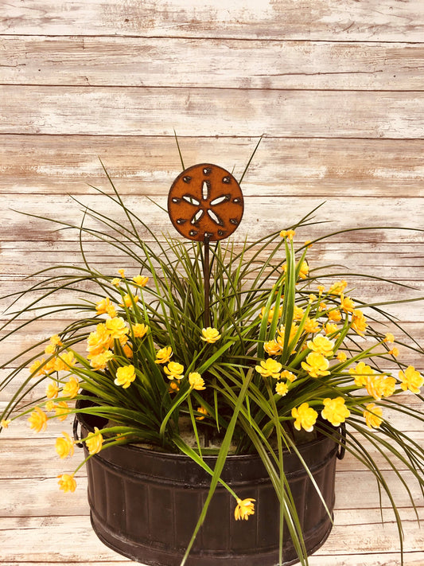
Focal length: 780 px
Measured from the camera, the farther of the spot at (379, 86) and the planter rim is the spot at (379, 86).
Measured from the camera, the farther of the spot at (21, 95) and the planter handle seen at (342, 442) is the spot at (21, 95).
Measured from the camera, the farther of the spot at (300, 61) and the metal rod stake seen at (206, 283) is the spot at (300, 61).
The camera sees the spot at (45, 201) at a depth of 136cm.
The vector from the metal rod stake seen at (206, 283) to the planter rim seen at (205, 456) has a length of 22cm.
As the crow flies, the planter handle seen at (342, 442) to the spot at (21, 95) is 78cm.
